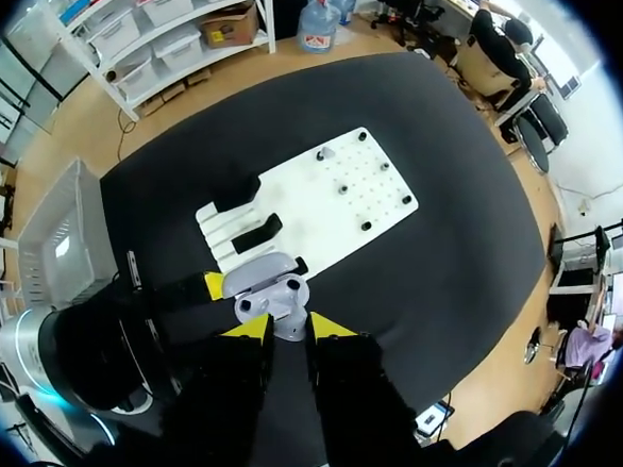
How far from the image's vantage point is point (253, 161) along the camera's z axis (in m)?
0.317

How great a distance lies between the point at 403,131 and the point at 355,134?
9.8cm

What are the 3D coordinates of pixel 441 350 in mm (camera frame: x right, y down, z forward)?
(219, 192, 290)

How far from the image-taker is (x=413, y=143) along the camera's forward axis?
0.345 meters

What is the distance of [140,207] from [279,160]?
242 millimetres

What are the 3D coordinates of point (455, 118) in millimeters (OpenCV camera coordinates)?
(321, -250, 372)

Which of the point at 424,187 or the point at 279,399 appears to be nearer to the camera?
the point at 279,399

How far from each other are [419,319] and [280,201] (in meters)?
0.271

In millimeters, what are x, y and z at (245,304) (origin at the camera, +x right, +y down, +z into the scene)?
(-42, 46, 135)

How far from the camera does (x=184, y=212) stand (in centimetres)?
29.6

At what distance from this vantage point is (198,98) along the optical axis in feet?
3.828

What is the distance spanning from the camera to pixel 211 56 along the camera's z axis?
1045mm

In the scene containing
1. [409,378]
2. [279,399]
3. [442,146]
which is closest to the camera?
[279,399]

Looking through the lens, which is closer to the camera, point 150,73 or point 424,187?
point 424,187

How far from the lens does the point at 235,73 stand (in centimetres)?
121.8

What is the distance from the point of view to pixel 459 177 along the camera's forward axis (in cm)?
34.4

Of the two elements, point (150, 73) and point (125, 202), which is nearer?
point (125, 202)

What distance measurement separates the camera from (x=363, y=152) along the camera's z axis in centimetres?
32.6

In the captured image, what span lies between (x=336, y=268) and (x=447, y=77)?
573mm

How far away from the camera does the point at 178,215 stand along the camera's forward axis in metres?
0.294

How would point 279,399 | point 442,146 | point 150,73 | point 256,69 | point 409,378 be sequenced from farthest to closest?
point 256,69
point 150,73
point 442,146
point 409,378
point 279,399

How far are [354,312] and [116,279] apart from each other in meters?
0.384
